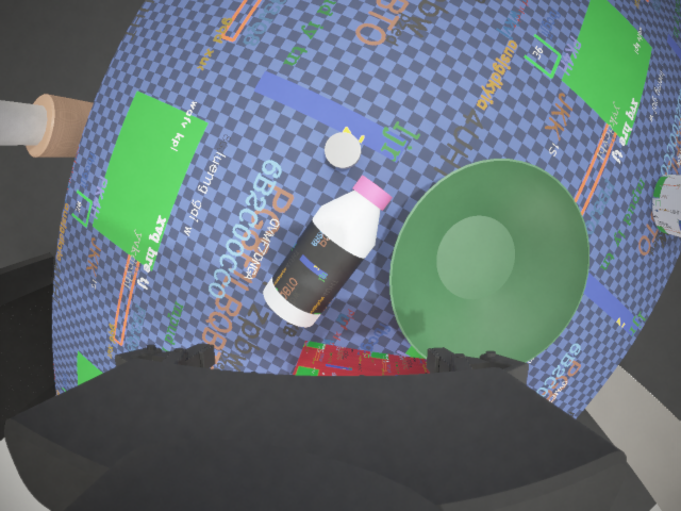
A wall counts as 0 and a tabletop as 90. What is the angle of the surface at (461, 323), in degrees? 43°
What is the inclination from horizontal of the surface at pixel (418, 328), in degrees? 56°
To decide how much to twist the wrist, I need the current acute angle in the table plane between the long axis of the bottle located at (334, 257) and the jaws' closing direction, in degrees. 54°
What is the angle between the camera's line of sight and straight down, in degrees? 14°
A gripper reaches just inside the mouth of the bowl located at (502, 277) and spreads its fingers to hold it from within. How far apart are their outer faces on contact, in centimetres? 17.4 cm
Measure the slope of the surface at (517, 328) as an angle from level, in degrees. 51°
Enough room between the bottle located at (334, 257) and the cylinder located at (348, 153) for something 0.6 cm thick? yes
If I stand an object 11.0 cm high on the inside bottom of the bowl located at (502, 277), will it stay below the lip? no
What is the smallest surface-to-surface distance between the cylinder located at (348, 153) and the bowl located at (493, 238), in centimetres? 6.5 cm
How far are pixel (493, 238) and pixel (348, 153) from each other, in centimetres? 15.4 cm
